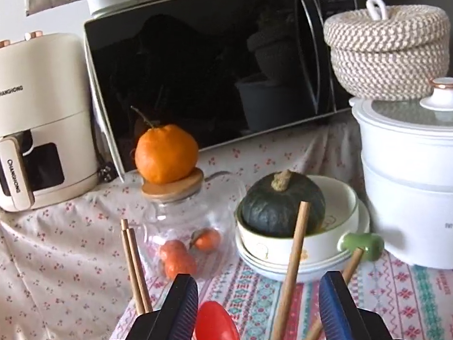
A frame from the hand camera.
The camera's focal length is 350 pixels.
- If a gradient fades the image to black at its top edge, which of the squash or the air fryer would be dimmed more?
[A] the air fryer
[B] the squash
- A
- If the air fryer is the target, which direction of camera turn would correct the aim, left or right?
[A] left
[B] right
- A
- Measuring each object's horizontal distance from the right edge of the image, which is farther, the air fryer or the squash?
[A] the air fryer
[B] the squash
- A
- If air were blown at the white steamer pot at <445, 184> from the photo's middle outward, which way would the white steamer pot at <445, 184> be pushed, right or left?
[A] right
[B] left
- A
